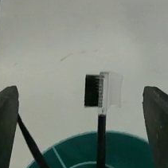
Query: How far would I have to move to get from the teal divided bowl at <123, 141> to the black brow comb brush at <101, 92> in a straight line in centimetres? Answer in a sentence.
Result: The Euclidean distance from the teal divided bowl at <123, 141> to the black brow comb brush at <101, 92> measures 9.0cm.
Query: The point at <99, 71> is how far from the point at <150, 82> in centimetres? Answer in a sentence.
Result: Measured point to point, the point at <150, 82> and the point at <99, 71> are 8.0cm apart.
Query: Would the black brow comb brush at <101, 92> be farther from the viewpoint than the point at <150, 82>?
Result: No.
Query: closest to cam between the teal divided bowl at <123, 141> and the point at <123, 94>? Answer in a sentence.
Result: Of the teal divided bowl at <123, 141> and the point at <123, 94>, the shallower in depth is the teal divided bowl at <123, 141>.
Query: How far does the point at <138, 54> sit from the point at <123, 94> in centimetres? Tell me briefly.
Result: Straight-line distance, the point at <123, 94> to the point at <138, 54>: 7.9cm.
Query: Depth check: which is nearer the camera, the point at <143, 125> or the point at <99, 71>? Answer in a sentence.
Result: Of the point at <143, 125> and the point at <99, 71>, nearest the camera position is the point at <143, 125>.
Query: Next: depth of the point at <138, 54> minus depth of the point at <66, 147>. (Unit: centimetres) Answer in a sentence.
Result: How much farther the point at <138, 54> is than the point at <66, 147> from the camera: 18.4cm.
